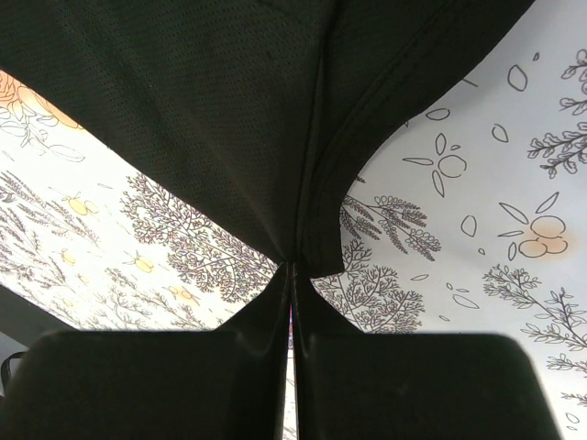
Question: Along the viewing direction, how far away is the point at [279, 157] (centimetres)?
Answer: Depth: 12.3 cm.

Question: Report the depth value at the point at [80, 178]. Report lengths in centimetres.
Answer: I'd estimate 18.0 cm.

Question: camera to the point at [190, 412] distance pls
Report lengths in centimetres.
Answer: About 3.0 cm from the camera.

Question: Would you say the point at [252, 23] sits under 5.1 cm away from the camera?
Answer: No

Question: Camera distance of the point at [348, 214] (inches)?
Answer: It's 5.4 in away.

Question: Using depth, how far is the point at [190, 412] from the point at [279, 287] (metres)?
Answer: It comes to 0.084 m.

